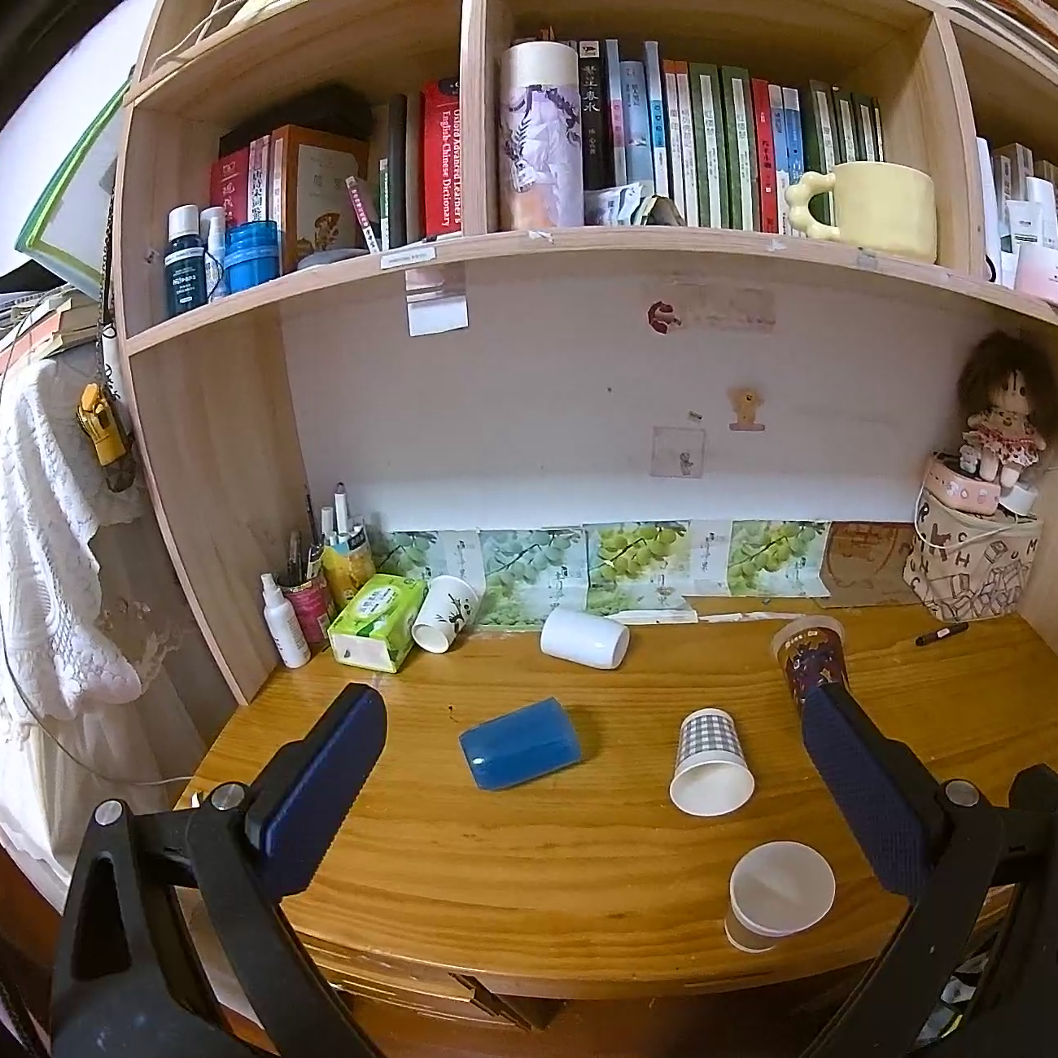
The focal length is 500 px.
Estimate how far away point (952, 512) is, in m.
0.564
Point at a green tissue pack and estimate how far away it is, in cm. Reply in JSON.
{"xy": [376, 622], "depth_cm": 56.5}
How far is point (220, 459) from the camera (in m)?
0.471
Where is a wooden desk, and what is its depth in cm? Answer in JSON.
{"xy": [588, 878], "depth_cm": 34.3}
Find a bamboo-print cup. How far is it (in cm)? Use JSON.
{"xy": [444, 611], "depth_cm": 60.9}
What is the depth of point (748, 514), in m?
0.691
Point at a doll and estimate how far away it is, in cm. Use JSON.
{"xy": [1003, 443], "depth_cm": 51.3}
